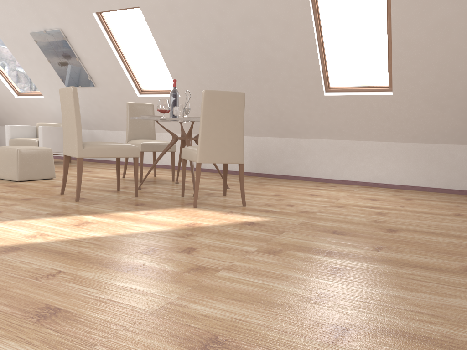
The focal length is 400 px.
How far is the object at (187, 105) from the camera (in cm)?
443.2
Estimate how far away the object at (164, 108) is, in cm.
400.0
